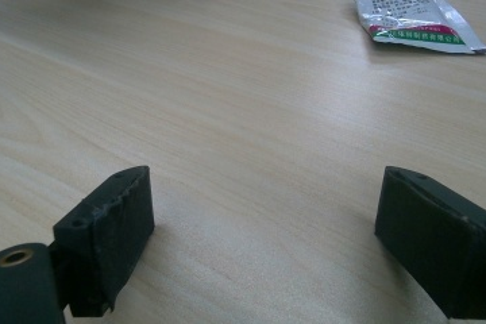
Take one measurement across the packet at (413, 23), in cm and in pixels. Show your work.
Actual size ≈ 7.1 cm
Endpoints: (361, 20), (470, 28)
Size in pixels = sqrt((470 - 361)^2 + (28 - 20)^2) = 109 px
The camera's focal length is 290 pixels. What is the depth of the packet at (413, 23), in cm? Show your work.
Depth = focal length * actual size / size in pixels = 290 * 7.1 / 109 = 18.9 cm
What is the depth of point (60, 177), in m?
0.117
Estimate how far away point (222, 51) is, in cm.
18.0
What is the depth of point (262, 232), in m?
0.102
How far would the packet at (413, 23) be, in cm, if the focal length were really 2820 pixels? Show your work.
Depth = focal length * actual size / size in pixels = 2820 * 7.1 / 109 = 183.7 cm
